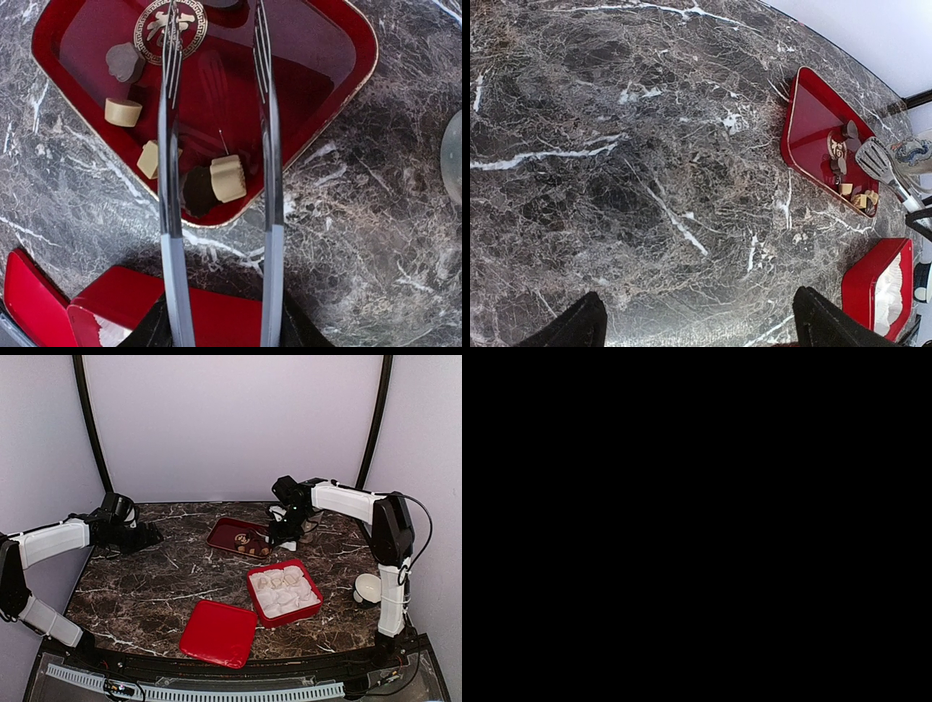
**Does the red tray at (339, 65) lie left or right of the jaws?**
right

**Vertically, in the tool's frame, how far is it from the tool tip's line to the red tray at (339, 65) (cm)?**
9.1 cm up

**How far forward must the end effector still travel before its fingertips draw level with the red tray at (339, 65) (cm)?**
8.5 cm

